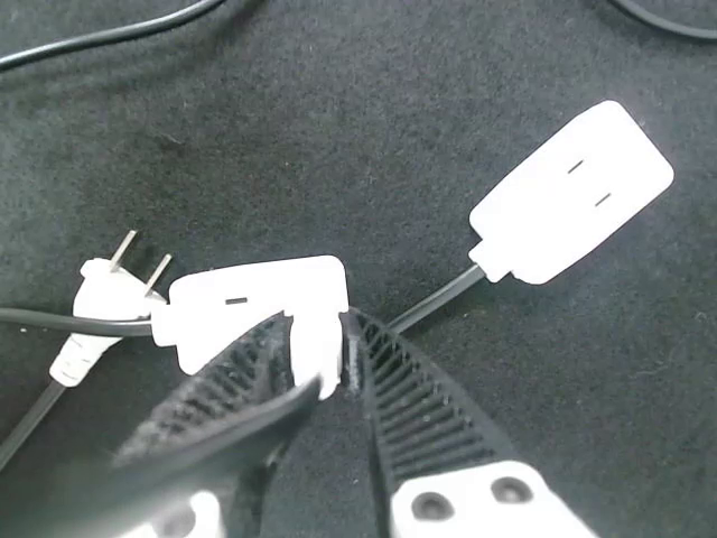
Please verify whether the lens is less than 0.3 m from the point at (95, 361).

Yes

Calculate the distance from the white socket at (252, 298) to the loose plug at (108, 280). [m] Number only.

0.048

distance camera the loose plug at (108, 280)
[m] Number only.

0.151

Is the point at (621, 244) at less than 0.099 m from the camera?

No

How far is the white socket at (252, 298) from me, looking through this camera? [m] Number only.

0.135

